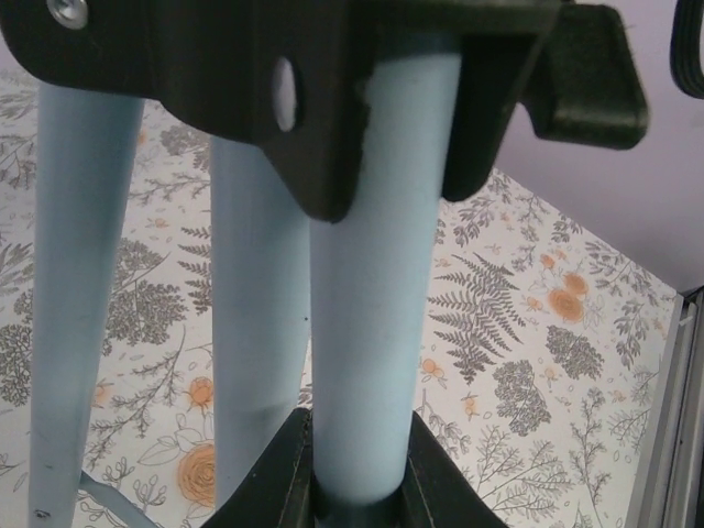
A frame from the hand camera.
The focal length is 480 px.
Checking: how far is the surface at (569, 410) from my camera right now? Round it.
0.42 m
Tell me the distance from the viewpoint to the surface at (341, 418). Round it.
0.07 m
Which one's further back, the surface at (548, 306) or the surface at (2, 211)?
the surface at (548, 306)
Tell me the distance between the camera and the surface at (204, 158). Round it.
0.48 m
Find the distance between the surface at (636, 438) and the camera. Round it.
0.42 m
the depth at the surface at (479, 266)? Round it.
0.50 m
